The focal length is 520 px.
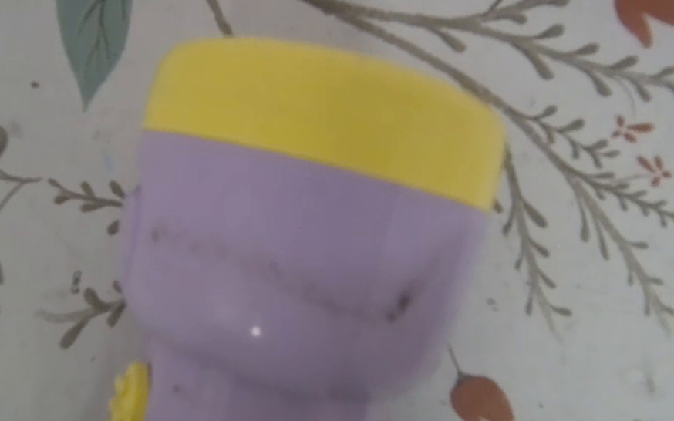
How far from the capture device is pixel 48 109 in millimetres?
86

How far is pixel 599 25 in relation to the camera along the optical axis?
0.350ft

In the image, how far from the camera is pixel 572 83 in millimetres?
105

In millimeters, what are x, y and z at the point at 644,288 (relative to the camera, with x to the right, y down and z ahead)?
(53, 14, 107)

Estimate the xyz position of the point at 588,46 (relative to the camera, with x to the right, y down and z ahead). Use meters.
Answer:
(0.042, -0.027, 0.106)

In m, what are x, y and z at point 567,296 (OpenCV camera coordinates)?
(0.039, 0.015, 0.104)

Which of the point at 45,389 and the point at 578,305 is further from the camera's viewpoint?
the point at 578,305

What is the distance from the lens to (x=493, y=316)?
101mm

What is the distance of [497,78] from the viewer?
10.3cm

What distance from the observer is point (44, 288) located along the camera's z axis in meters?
0.085

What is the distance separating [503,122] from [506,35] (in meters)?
0.014

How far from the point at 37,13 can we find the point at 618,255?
11.2 centimetres

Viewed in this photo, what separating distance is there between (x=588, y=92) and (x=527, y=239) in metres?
0.026

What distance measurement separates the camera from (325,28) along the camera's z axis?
0.097 m

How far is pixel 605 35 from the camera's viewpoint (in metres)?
0.107

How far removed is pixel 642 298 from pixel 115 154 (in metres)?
0.098

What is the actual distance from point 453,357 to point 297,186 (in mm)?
52

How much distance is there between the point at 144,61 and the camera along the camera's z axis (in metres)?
0.090
